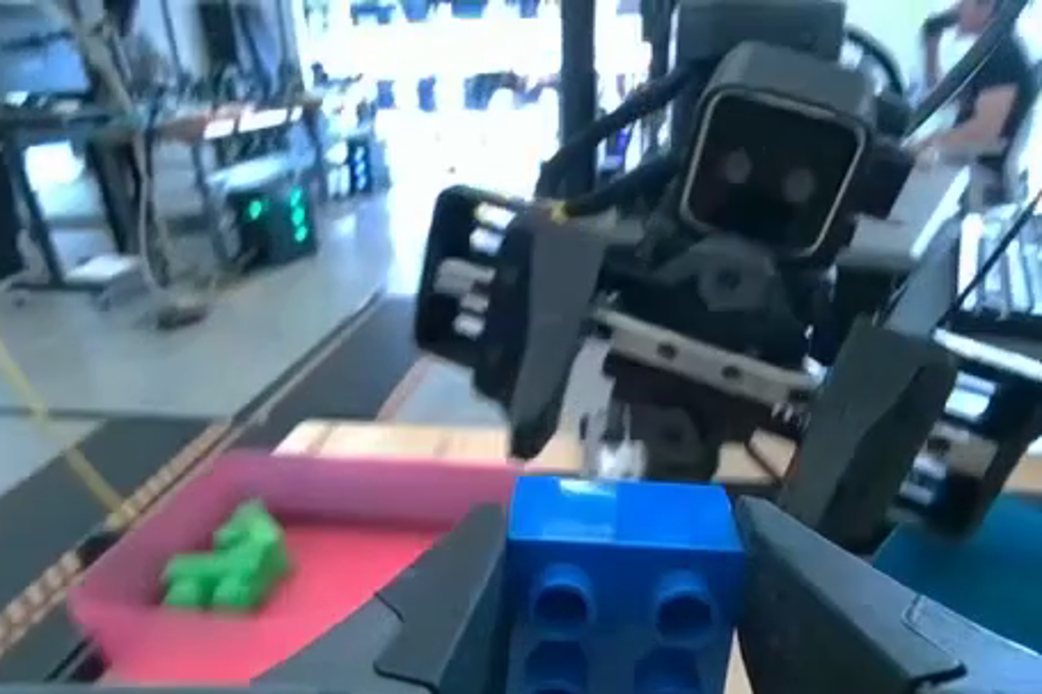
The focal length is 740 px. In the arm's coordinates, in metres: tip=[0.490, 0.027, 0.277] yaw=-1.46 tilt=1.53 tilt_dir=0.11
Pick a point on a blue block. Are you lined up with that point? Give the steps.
Blue block: pixel (626, 560)
Going straight down, the gripper lands at: (617, 548)
Offset right in the picture ~ 0.000 m
Offset up in the picture ~ -0.014 m
Picture right, in the arm's axes = (cos(yaw), sin(yaw)) = (cos(-1.46), sin(-1.46)) = (0.111, -0.994)
Picture up, in the arm's axes = (-sin(yaw), cos(yaw)) = (0.994, 0.111)
Move = offset right * picture right + offset up * picture up = 0.000 * (0.111, -0.994) + (-0.014) * (0.994, 0.111) = (-0.014, -0.002) m
Target = tip + move = (0.490, 0.027) + (-0.014, -0.002) = (0.476, 0.025) m
Distance to move = sqrt((-0.014)**2 + (-0.002)**2) = 0.014 m
Lined up (within 0.02 m)? 0.014 < 0.02, so yes
